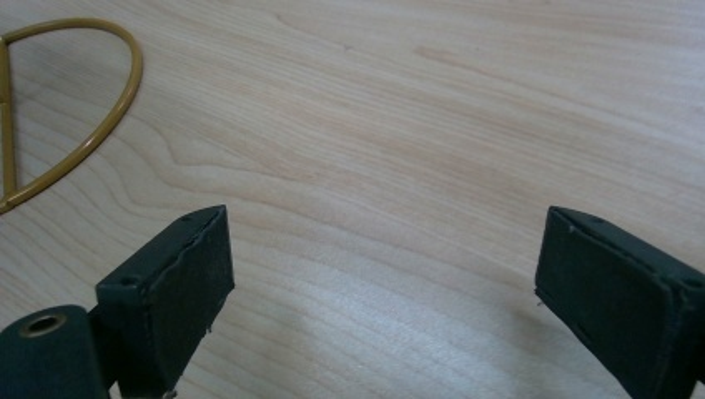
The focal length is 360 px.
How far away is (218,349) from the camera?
0.118 m

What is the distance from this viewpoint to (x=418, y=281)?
0.121 meters

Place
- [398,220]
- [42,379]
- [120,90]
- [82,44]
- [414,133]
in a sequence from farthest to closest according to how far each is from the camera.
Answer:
[82,44] > [120,90] > [414,133] > [398,220] > [42,379]

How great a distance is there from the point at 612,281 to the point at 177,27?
10.00 inches

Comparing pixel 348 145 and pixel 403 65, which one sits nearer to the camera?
pixel 348 145

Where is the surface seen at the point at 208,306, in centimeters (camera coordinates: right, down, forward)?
(-3.2, 2.4, 8.1)

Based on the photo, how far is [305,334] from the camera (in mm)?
117

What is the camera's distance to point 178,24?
0.226m

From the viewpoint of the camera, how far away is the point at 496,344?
4.22 inches

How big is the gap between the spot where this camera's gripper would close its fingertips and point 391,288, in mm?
25

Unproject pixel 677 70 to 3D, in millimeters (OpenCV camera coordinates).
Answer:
(138, -54, 152)

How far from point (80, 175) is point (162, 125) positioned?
4.3 cm

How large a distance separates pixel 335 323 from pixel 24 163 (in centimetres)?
17.8

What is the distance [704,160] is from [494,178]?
0.073 metres

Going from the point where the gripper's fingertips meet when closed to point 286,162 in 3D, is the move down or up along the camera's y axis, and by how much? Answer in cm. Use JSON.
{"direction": "up", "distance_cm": 2.2}

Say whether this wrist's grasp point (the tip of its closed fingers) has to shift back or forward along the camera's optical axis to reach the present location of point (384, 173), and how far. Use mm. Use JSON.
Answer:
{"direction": "forward", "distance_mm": 33}

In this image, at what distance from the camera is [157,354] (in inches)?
2.43

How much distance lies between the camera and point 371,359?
0.110 meters

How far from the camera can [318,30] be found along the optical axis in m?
0.202

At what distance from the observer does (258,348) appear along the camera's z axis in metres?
0.116

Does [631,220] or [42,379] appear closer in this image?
[42,379]

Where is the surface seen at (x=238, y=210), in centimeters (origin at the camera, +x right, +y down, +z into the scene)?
(-4.6, 0.5, 14.6)

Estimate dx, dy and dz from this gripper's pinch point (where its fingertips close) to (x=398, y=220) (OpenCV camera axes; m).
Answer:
(0.008, 0.001, 0.021)

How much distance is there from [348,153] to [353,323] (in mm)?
70

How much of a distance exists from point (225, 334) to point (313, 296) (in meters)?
0.032

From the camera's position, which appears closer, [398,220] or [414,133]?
[398,220]

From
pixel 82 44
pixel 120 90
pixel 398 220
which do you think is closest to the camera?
pixel 398 220
